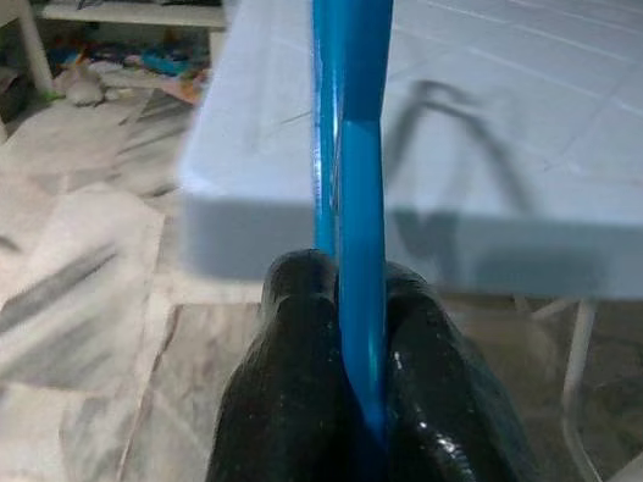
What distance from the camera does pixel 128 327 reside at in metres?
1.041

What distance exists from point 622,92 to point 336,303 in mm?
363

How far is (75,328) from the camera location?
1.028 m

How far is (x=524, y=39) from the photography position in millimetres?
438

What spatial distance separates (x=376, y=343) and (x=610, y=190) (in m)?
0.210

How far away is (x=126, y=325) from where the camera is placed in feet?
3.423

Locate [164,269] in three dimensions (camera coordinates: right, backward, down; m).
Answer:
(-0.376, -1.182, 0.067)

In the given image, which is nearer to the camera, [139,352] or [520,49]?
[520,49]

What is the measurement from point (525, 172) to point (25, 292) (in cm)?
116.0

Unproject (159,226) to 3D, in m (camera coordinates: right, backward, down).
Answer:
(-0.426, -1.301, -0.038)

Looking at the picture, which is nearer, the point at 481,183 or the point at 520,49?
the point at 481,183

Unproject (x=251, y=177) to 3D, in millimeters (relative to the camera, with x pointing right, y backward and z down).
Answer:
(-28, -203, -26)

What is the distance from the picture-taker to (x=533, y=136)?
0.268m

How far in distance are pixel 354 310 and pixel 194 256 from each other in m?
0.152

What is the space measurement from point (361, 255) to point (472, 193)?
156 millimetres

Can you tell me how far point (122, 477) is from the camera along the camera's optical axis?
80.8cm

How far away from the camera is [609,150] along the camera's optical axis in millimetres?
265

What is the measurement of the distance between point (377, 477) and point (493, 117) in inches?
10.16

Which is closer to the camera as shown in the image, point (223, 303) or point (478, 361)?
point (478, 361)

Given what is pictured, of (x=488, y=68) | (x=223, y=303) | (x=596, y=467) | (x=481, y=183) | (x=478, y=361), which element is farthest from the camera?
(x=223, y=303)

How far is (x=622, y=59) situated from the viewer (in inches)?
16.46

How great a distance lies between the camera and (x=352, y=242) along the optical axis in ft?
0.230

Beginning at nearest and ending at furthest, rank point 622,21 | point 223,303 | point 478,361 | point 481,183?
1. point 478,361
2. point 481,183
3. point 622,21
4. point 223,303
